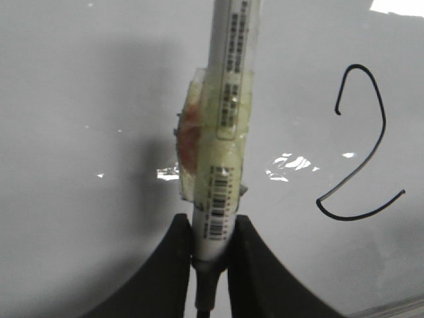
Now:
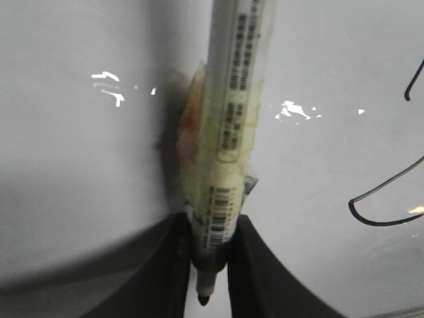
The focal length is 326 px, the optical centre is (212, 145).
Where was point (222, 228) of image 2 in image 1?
moved
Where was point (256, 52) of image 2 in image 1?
moved
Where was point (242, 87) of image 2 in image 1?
moved
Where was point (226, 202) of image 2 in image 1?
moved
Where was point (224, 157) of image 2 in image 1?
moved
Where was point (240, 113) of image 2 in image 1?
moved
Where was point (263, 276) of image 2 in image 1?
on the gripper
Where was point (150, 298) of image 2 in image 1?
on the gripper
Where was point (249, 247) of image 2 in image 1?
on the gripper
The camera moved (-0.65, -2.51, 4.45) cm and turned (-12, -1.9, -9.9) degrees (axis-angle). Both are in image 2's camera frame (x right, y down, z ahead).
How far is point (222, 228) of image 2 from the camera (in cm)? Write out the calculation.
Match in image 1: it moved, so can't triangulate
Depth by eye ≈ 9.3 cm
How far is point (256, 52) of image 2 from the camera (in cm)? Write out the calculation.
Match in image 1: it moved, so can't triangulate
Depth by eye ≈ 7.3 cm
